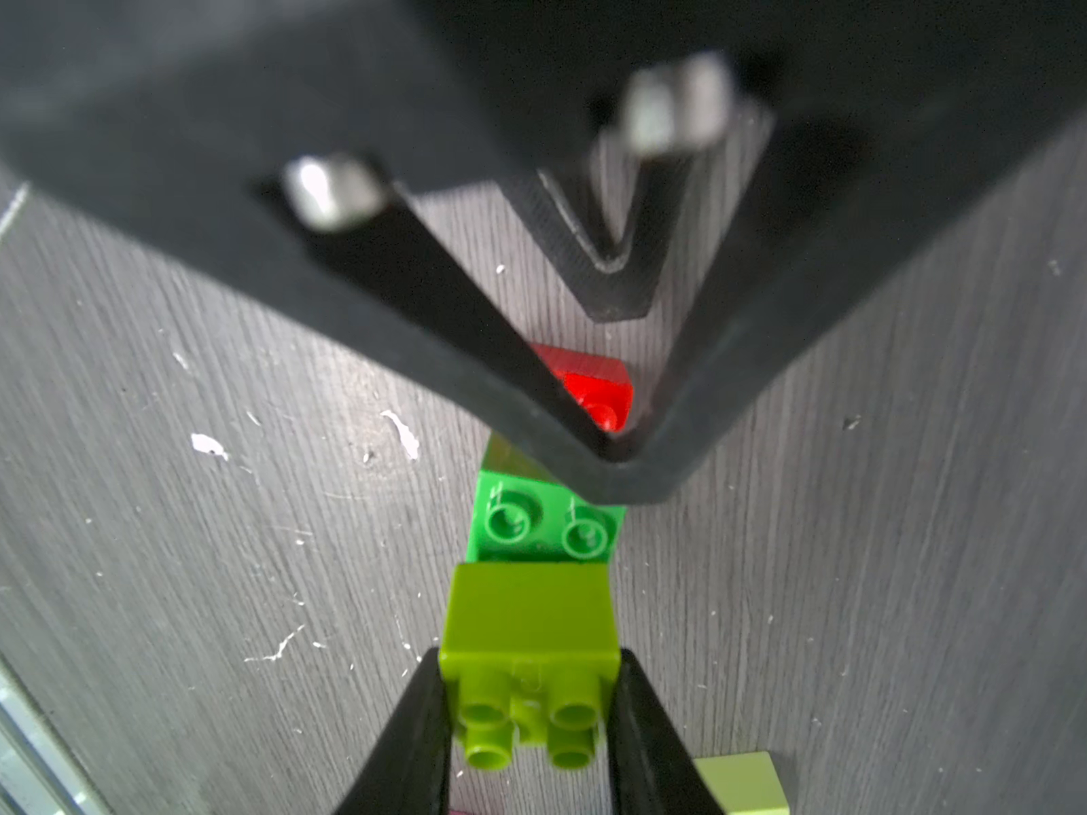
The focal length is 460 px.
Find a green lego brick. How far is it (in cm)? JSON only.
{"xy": [531, 640], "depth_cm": 8.1}
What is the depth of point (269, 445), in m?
0.14
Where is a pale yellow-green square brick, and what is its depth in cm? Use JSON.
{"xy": [739, 776], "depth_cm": 17.5}
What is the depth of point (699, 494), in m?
0.14
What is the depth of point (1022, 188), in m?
0.10
